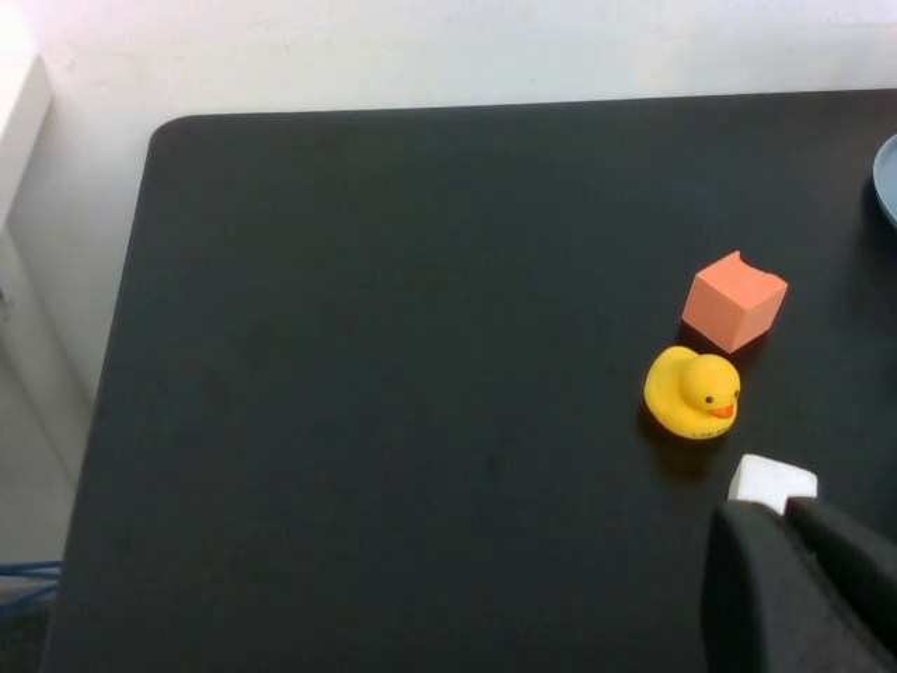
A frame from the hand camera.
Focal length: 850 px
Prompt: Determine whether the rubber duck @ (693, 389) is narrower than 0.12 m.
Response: Yes.

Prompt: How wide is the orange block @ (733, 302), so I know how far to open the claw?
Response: 0.056 m.

